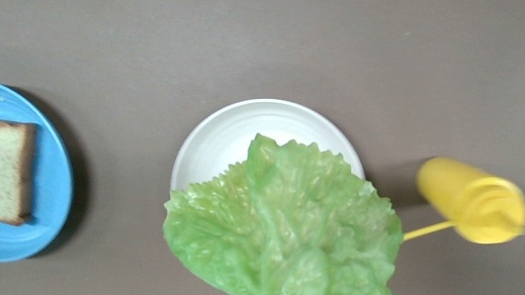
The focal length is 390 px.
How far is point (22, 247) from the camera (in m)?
0.440
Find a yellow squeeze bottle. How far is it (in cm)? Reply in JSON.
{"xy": [484, 205], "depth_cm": 25.6}
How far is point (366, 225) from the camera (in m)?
0.157
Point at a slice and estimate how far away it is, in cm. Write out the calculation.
Pixel: (7, 141)
Edges: (8, 122), (8, 223)
Size in the image = 223 − 122 = 101 px
Physical size ≈ 11.2 cm
Distance from the camera = focal length × physical size ÷ size in the image = 390 × 11.2 ÷ 101 = 43.2 cm
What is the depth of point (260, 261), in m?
0.146
